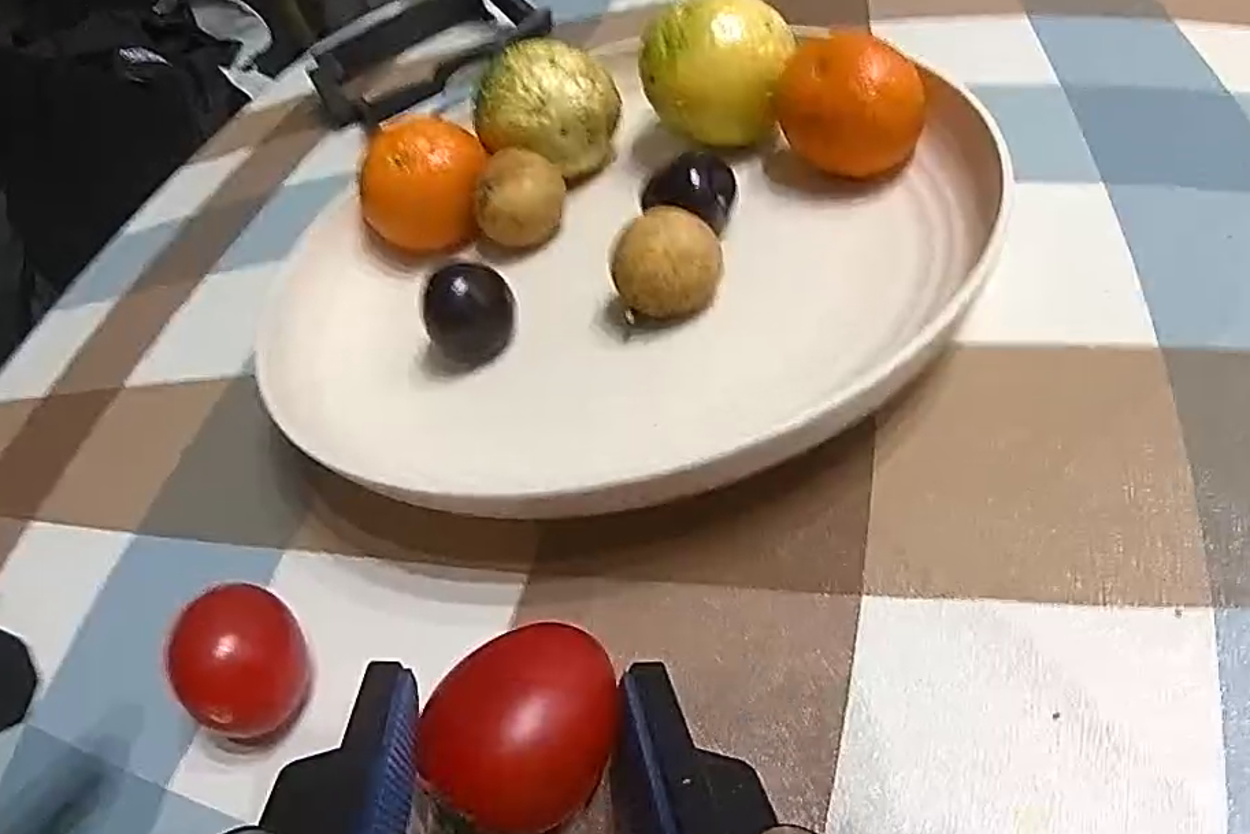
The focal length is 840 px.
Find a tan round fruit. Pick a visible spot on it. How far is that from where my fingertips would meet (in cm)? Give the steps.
Where the fingertips would meet: pixel (520, 720), depth ≈ 12.9 cm
Tan round fruit: pixel (523, 192), depth ≈ 22.1 cm
Forward = object depth - fingertip depth = 22.1 - 12.9 = 9.2 cm
Right of the fingertips ≈ 0.2 cm
Down from the fingertips ≈ -11.8 cm
Straight-line distance = sqrt(forward^2 + right^2 + down^2) = sqrt(9.2^2 + 0.2^2 + (-11.8)^2) = 15.0 cm
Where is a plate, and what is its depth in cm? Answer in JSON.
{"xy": [842, 291], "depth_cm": 18.1}
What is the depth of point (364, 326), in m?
0.238
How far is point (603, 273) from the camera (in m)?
0.218
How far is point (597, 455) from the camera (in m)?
0.177
